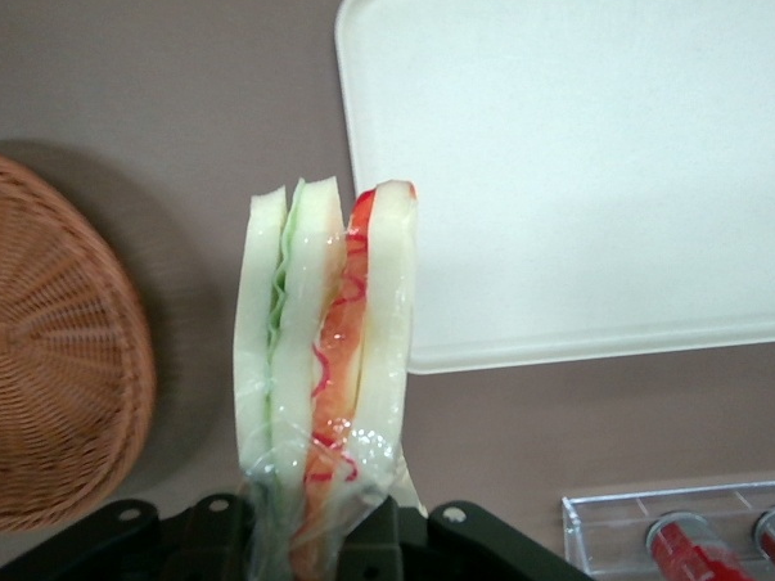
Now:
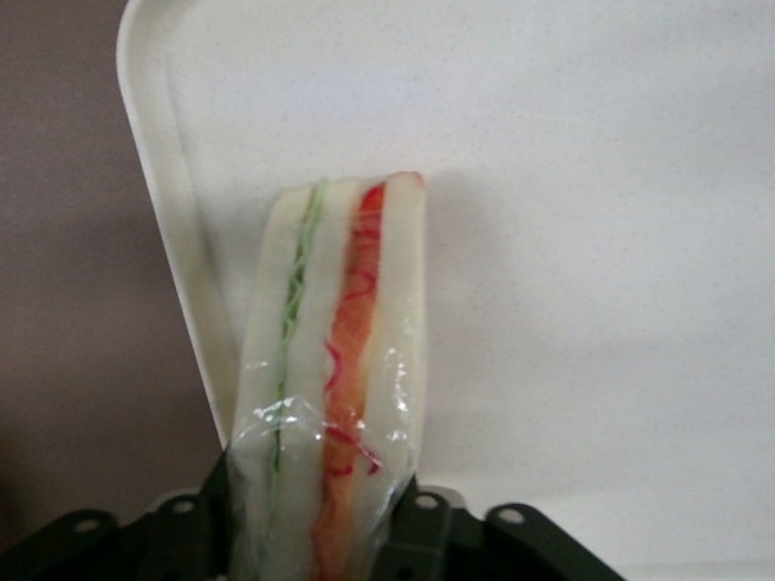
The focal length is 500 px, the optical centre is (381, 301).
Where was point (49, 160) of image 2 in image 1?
[286, 81]
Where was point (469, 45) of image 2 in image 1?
[514, 26]
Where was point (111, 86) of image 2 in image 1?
[326, 43]
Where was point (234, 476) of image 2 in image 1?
on the gripper
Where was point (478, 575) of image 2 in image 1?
on the gripper
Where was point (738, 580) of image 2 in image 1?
[658, 337]
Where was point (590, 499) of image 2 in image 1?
[575, 285]
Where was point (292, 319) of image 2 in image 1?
moved
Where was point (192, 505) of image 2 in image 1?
on the gripper
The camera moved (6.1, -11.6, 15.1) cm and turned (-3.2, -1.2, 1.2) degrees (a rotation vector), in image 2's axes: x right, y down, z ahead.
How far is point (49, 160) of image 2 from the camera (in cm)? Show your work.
Match in image 1: (286, 81)
Lens distortion: small
With the camera's turn undone = (286, 81) rotated by (3.2, 1.2, -1.2) degrees = (289, 50)
Disparity in x = 289 - 49 = 240 px
Pixels from centre = 289 - 381 = -92 px
Depth = (focal length × move right - pixels from centre × move ahead) / disparity = (500 × 6.1 - (-92) × 15.1) / 240 = (3050 - (-1389.2)) / 240 = 4439.2 / 240 = 18.5 cm
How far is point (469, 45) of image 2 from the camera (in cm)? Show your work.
Match in image 1: (514, 26)
Lens distortion: small
With the camera's turn undone = (514, 26) rotated by (3.2, 1.2, -1.2) degrees = (524, -16)
Disparity in y = -16 - 45 = -61 px
Pixels from centre = -16 - 301 = -317 px
Depth = (focal length × move down - pixels from centre × move ahead) / disparity = (500 × (-11.6) - (-317) × 15.1) / (-61) = (-5800 - (-4786.7)) / (-61) = -1013.3 / (-61) = 16.6 cm
